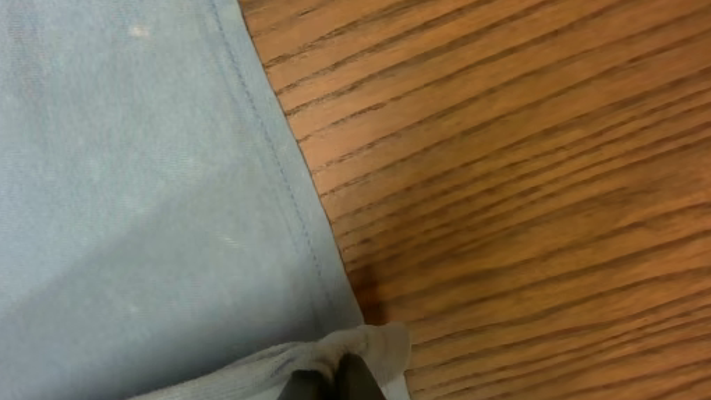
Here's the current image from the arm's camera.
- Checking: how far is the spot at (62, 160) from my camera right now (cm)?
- Roughly 16 cm from the viewpoint.
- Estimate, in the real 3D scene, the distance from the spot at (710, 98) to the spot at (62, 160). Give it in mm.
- Close to 229 mm.
